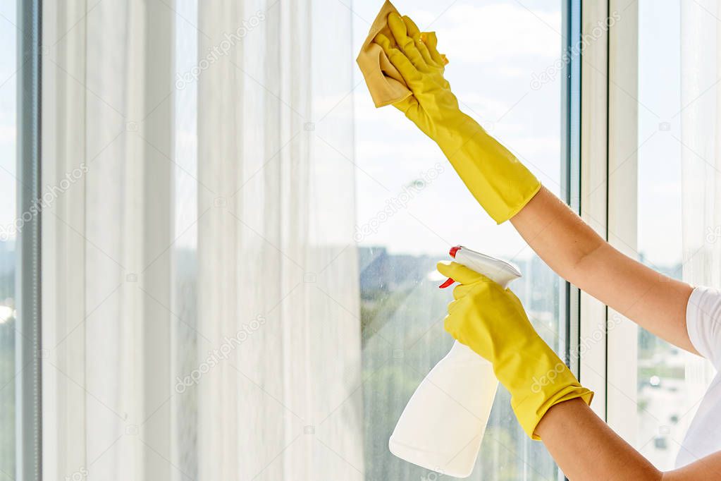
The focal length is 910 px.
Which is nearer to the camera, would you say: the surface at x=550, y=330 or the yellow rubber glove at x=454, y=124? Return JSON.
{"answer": "yellow rubber glove at x=454, y=124"}
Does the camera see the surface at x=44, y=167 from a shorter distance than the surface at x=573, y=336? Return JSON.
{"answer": true}
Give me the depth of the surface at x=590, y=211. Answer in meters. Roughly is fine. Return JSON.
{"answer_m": 1.4}
